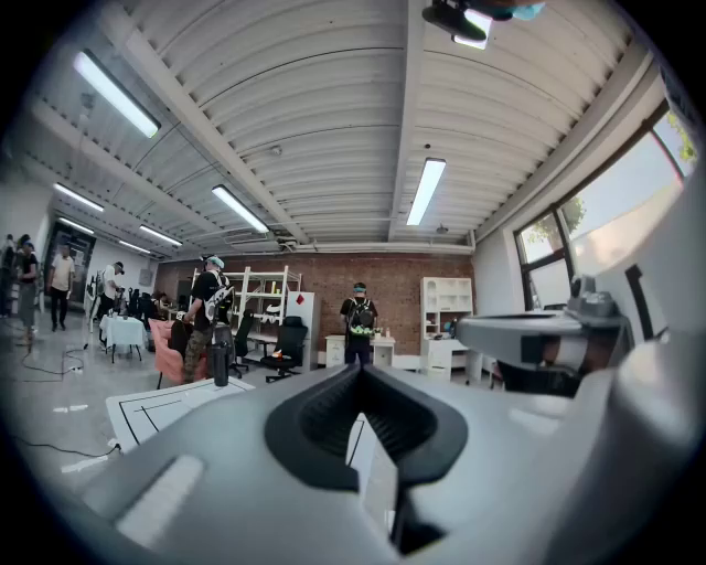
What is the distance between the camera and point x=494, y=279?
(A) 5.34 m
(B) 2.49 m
B
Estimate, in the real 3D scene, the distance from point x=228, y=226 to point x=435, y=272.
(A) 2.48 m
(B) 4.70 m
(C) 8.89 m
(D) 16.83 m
B
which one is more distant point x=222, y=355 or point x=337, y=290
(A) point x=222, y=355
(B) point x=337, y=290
B
